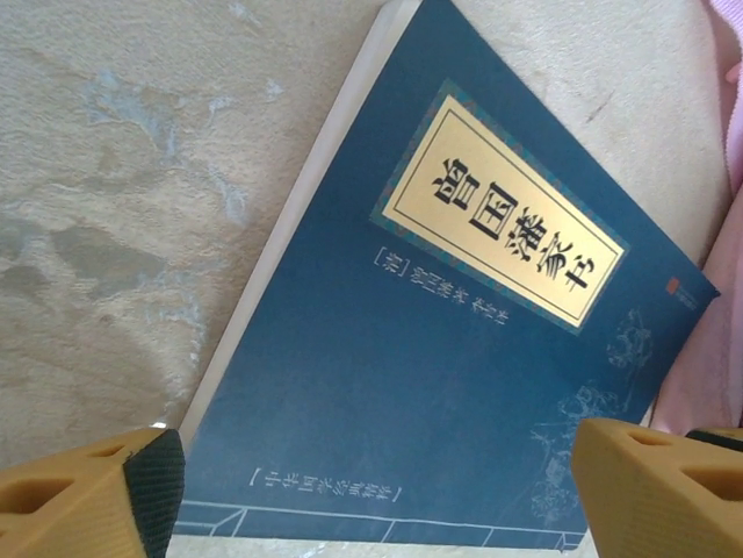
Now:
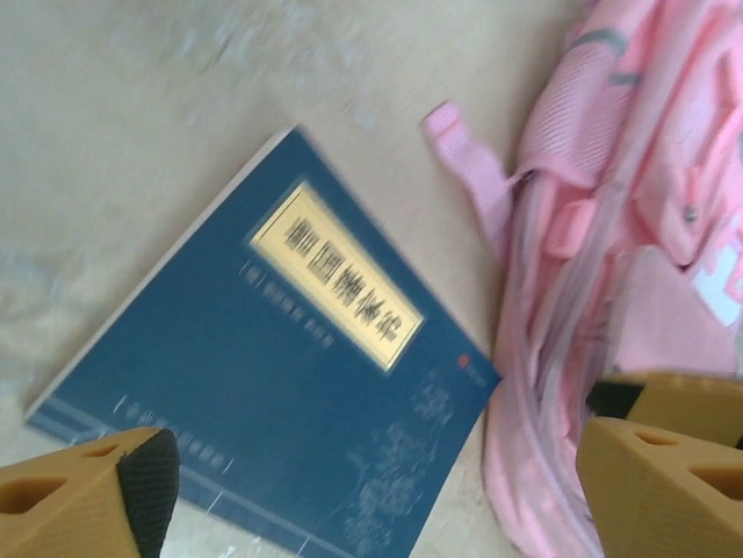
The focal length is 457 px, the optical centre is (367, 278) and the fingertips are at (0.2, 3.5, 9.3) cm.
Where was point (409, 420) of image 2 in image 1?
[602, 375]
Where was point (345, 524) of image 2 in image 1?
[531, 503]
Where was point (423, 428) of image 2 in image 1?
[617, 379]
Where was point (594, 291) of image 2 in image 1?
out of view
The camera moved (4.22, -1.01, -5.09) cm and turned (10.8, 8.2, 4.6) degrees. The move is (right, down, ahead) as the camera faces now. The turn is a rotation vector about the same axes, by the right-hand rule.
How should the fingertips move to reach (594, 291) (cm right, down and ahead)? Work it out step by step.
Match in image 1: out of view, so can't triangulate
Depth ≈ 25.2 cm
Right of the camera ≈ 12.7 cm
Down from the camera ≈ 0.7 cm
Offset = (right, down, depth) - fingertips = (12.7, 0.7, 25.2) - (0.2, 3.5, 9.3) = (12.5, -2.8, 15.9) cm
Is that point where the fingertips would close? no
